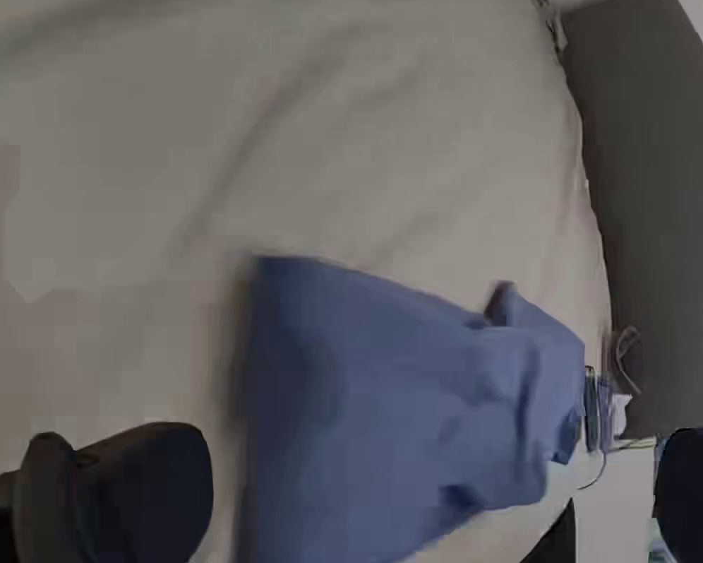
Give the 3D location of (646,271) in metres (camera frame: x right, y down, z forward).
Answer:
(0.779, -0.009, 0.870)

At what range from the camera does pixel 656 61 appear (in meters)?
0.89

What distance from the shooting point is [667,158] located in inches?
33.69

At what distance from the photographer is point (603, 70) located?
1030 millimetres

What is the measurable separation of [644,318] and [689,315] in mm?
126

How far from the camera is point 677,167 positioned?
0.83 metres

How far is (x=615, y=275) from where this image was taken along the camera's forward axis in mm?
934

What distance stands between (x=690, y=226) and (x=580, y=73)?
26.37 inches

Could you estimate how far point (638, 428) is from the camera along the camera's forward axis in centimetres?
81.7

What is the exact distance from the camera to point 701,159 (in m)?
0.78

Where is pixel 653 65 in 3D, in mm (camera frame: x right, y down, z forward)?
(945, -692, 899)

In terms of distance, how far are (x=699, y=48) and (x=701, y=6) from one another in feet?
0.86

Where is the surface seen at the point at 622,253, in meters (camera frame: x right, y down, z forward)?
(0.740, -0.064, 0.927)

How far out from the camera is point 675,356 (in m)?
0.78

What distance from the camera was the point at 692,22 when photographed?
0.84m
